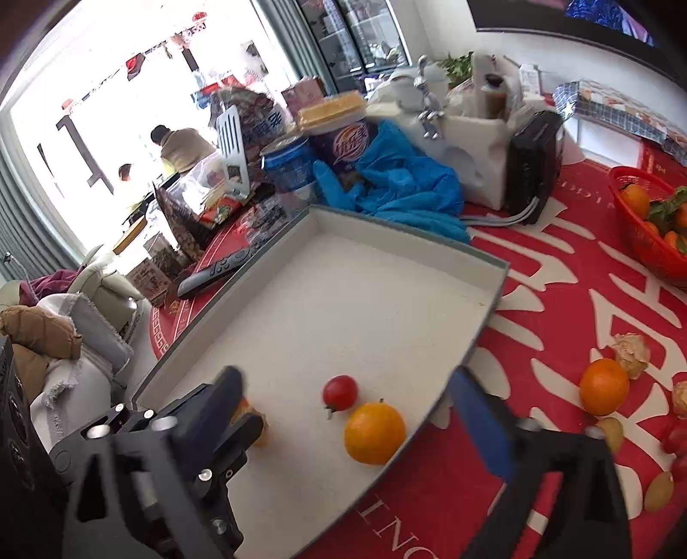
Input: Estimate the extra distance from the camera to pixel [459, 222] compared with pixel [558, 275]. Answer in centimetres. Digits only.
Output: 4.8
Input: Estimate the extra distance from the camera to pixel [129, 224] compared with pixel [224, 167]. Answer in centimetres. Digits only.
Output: 151.4
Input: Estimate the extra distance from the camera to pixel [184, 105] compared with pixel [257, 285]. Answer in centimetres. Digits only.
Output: 151.5
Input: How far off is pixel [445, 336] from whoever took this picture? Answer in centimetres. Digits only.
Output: 17.3
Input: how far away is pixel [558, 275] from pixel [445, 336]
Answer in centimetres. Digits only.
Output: 11.6
